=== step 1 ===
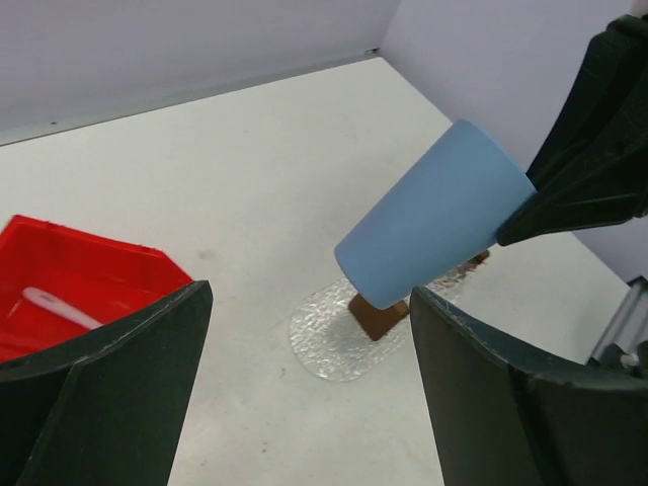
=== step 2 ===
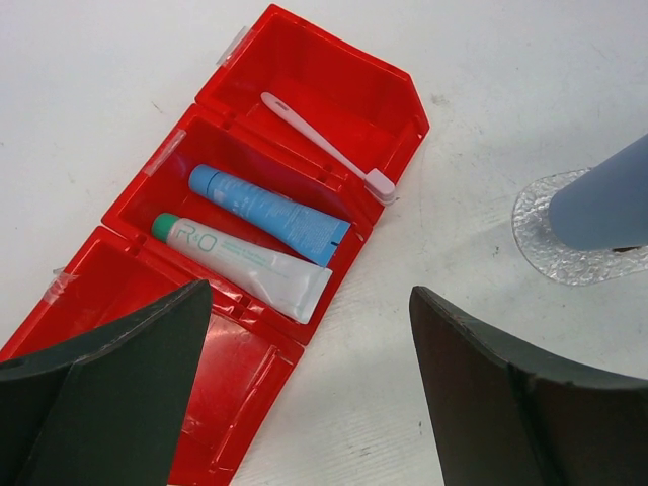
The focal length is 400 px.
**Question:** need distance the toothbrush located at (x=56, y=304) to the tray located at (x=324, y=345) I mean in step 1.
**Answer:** About 28.7 cm.

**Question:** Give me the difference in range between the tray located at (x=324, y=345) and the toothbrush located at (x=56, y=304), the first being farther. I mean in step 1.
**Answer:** About 10.1 cm.

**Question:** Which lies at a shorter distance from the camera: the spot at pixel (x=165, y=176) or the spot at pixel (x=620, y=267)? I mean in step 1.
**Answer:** The spot at pixel (x=165, y=176).

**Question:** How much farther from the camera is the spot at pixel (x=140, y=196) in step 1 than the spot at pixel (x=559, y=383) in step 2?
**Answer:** 45.6 cm.

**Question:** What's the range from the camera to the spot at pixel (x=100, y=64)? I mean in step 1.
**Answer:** About 54.2 cm.

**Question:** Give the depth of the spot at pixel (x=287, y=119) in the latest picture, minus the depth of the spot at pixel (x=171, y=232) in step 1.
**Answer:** -11.9 cm.

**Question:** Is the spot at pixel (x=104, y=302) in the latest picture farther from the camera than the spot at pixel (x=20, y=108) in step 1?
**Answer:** Nope.

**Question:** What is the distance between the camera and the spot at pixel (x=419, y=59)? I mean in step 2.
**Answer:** About 44.2 cm.

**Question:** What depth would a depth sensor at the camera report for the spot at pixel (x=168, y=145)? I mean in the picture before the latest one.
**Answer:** About 57.7 cm.

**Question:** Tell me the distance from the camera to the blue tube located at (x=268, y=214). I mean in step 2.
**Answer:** About 33.6 cm.

